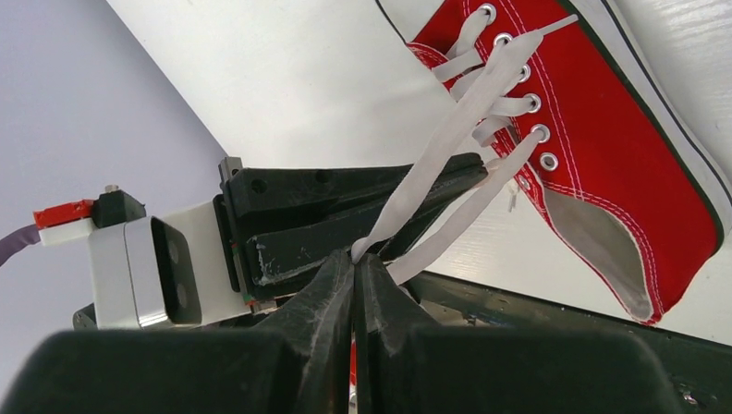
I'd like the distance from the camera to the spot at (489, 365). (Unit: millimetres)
Looks like 31 millimetres.
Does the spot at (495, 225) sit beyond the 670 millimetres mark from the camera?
No
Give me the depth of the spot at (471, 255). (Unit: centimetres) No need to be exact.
43 centimetres.
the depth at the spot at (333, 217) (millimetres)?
It's 199 millimetres away.
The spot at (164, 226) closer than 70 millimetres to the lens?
No
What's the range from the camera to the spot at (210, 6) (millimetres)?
The camera is 432 millimetres from the spot at (210, 6).
